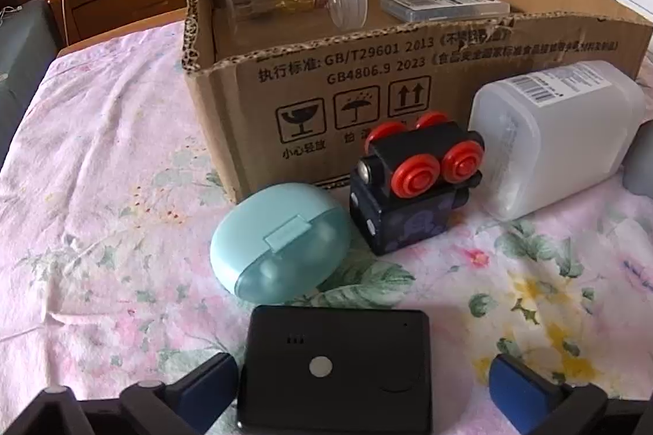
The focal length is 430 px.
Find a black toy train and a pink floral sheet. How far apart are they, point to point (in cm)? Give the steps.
Black toy train: pixel (419, 174), depth ≈ 15.1 cm
Pink floral sheet: pixel (90, 289), depth ≈ 17.0 cm
Difference in the image plane ≈ 15.2 cm
Depth difference = 17.0 - 15.1 = 1.9 cm
Total distance = √(difference in the image plane² + depth difference²) = √(15.2² + 1.9²) = 15.3 cm
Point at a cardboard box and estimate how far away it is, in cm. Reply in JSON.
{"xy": [287, 93], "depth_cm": 15.5}
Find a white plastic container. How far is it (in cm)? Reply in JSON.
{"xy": [558, 130], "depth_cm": 15.5}
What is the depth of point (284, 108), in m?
0.161
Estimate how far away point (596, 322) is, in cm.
16.5
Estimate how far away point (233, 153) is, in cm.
16.8
